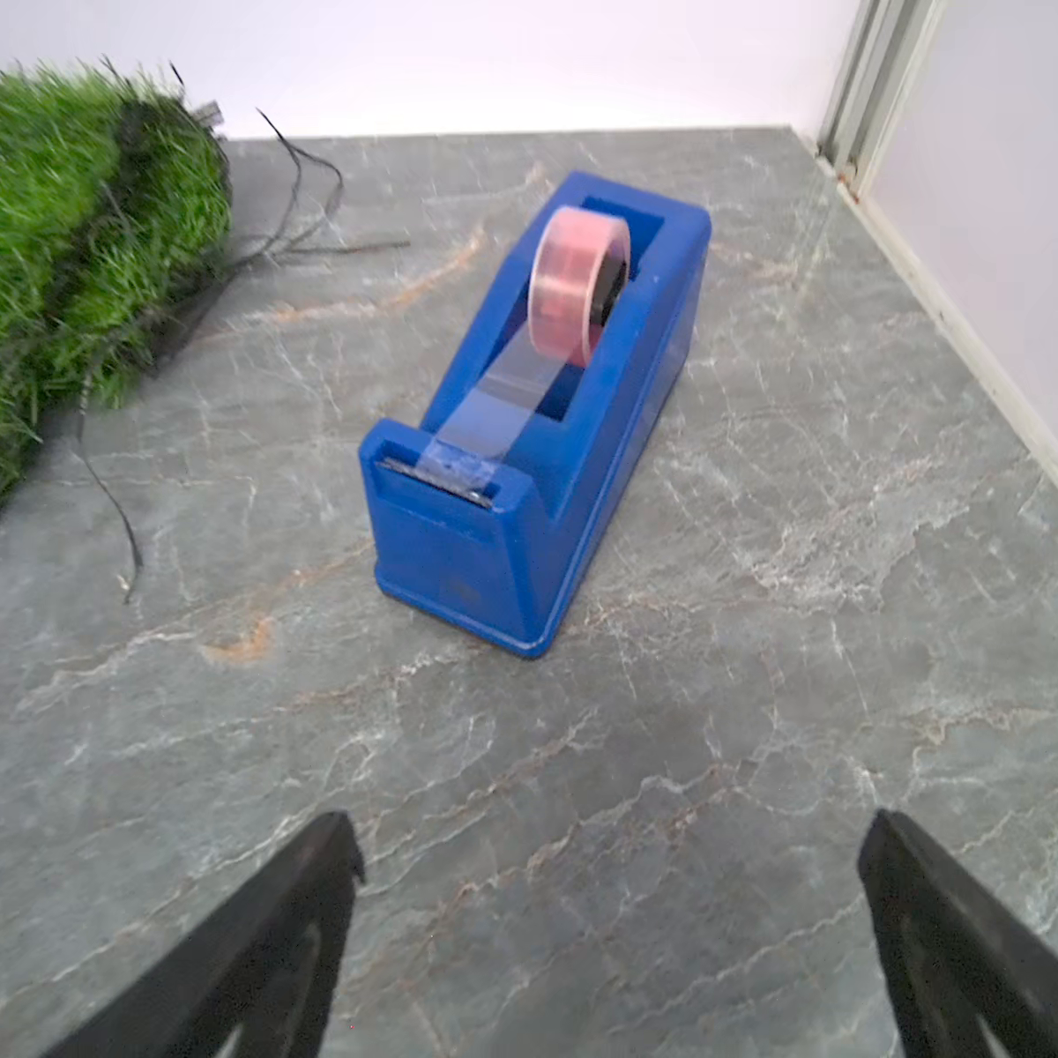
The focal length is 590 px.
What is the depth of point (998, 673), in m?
0.199
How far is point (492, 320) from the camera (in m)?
0.186
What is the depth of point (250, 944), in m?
0.069
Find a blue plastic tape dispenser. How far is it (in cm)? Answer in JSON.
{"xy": [498, 487], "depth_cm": 14.5}
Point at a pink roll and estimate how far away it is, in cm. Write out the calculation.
Position in the image: (580, 236)
Endpoints: (546, 355), (598, 213)
Apparent size = √((598 - 546)² + (355 - 213)²) = 151 px
True size ≈ 4.4 cm
Distance = focal length · true size / apparent size = 590 · 4.4 / 151 = 17.2 cm
